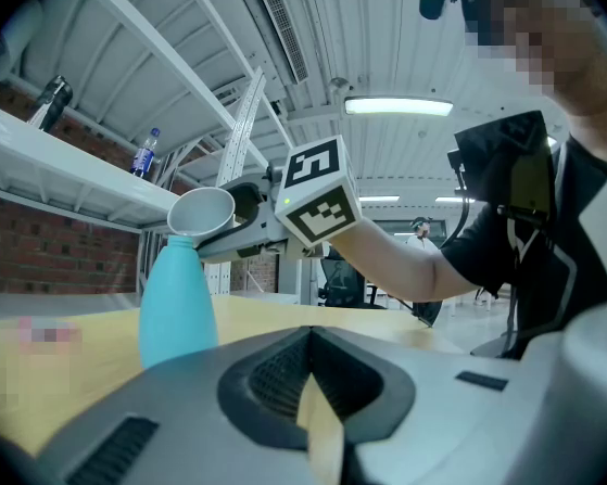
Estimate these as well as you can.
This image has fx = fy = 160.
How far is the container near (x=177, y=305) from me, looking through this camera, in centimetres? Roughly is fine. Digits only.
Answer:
12
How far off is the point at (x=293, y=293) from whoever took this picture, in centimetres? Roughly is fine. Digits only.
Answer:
230
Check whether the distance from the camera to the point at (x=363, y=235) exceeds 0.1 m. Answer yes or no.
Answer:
Yes.
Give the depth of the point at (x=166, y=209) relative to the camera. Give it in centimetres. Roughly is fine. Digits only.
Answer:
36
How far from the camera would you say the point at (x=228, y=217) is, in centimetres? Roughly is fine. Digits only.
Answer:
18
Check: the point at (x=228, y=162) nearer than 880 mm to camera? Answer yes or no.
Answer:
Yes.
